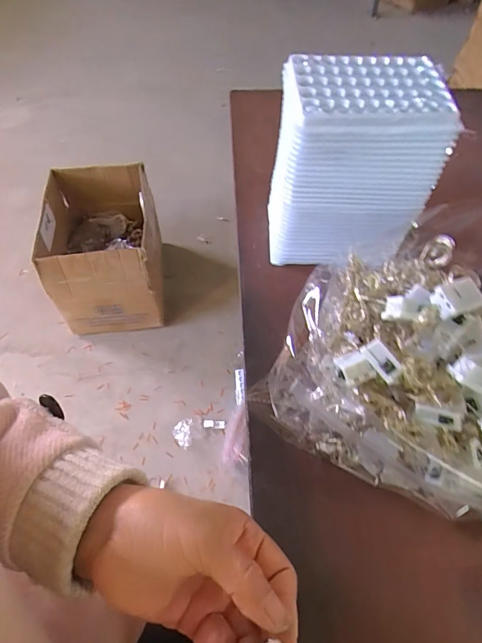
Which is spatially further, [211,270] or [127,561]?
[211,270]

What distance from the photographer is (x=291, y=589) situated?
0.224m

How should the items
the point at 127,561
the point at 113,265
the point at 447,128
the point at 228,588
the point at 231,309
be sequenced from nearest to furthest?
1. the point at 228,588
2. the point at 127,561
3. the point at 447,128
4. the point at 113,265
5. the point at 231,309

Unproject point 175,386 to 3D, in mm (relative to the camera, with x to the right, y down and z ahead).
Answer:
(-185, 185, 1154)

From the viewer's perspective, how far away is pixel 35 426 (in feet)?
0.943

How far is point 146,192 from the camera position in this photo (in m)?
1.245

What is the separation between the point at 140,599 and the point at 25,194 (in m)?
1.621

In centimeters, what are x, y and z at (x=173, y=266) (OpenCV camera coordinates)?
(-22.7, -18.2, 139.0)

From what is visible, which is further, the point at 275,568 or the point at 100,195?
the point at 100,195

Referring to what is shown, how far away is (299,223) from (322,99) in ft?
0.346

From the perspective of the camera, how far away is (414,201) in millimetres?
371

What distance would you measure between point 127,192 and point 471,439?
121.0cm

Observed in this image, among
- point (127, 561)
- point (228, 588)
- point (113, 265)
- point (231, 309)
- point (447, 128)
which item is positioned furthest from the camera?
point (231, 309)

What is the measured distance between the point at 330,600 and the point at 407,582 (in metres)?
0.058

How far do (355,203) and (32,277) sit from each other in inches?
48.52

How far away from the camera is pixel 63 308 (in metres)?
1.123

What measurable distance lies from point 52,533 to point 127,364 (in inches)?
38.44

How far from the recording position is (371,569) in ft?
0.931

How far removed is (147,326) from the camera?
1.228m

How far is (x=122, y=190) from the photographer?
1.248 m

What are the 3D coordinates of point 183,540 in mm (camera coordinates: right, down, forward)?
(-30, 116, 209)

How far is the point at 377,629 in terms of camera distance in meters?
0.263

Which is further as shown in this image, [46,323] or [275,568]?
[46,323]
